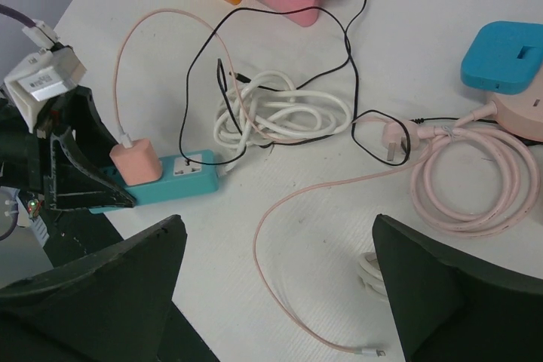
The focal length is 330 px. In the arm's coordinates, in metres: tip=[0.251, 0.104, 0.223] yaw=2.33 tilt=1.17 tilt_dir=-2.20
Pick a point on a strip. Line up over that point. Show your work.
Strip: at (189, 177)
Where the gripper would land: (361, 247)
Gap right in the picture ≈ -0.179 m
Gap up in the picture ≈ 0.079 m
Picture right, in the arm's axes = (cos(yaw), sin(yaw)) = (cos(2.33), sin(2.33)) = (-0.688, 0.725)
Picture up, in the arm's axes = (-sin(yaw), cos(yaw)) = (-0.725, -0.688)
Move = gap right * picture right + gap up * picture up = -0.179 * (-0.688, 0.725) + 0.079 * (-0.725, -0.688) = (0.066, -0.184) m
New position = tip + move = (0.251, 0.104) + (0.066, -0.184) = (0.317, -0.080) m
Length of the move = sqrt(0.066^2 + (-0.184)^2) = 0.195 m
Lined up before moving (within 0.02 m)? 0.195 >= 0.02, so no
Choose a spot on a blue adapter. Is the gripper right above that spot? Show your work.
Blue adapter: at (507, 47)
Where the gripper would land: (361, 247)
Gap right in the picture ≈ 0.143 m
Gap up in the picture ≈ 0.161 m
Picture right, in the arm's axes = (cos(yaw), sin(yaw)) = (cos(2.33), sin(2.33)) = (-0.688, 0.725)
Picture up, in the arm's axes = (-sin(yaw), cos(yaw)) = (-0.725, -0.688)
Move = gap right * picture right + gap up * picture up = 0.143 * (-0.688, 0.725) + 0.161 * (-0.725, -0.688) = (-0.215, -0.007) m
New position = tip + move = (0.251, 0.104) + (-0.215, -0.007) = (0.036, 0.097) m
Length of the move = sqrt((-0.215)^2 + (-0.007)^2) = 0.215 m
Lined up (within 0.02 m)? 0.215 >= 0.02, so no
